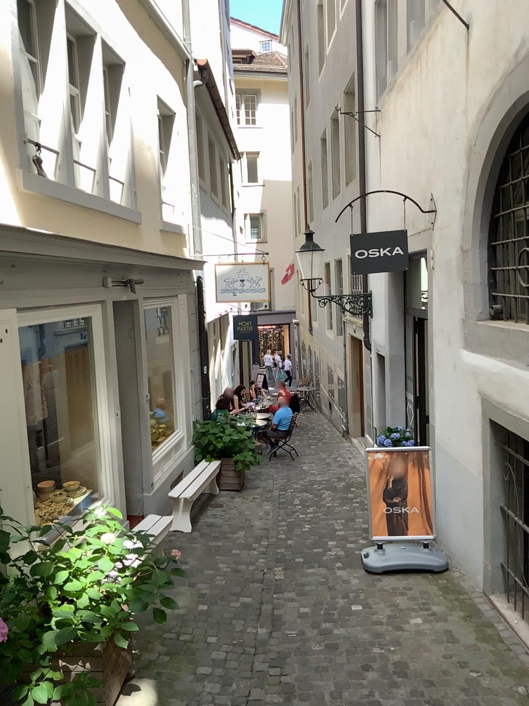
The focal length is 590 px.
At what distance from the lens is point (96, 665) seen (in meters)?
3.45

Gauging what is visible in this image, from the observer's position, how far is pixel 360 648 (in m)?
4.17

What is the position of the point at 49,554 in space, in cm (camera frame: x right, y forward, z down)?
(-126, 342, 118)

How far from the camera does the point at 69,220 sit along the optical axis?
4.72 meters

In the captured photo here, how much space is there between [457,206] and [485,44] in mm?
1178

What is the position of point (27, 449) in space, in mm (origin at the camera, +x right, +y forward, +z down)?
(-1673, 4129, 692)

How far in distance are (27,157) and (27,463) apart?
7.12ft

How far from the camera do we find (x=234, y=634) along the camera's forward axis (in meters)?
4.41

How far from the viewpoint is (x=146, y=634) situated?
4340 mm

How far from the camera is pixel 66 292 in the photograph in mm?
4727

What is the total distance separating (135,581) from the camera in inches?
149

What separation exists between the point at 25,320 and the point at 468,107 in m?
3.58

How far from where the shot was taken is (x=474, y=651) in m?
4.05

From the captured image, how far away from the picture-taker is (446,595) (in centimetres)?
489

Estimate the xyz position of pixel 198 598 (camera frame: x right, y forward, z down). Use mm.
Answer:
(-568, 4969, 2092)
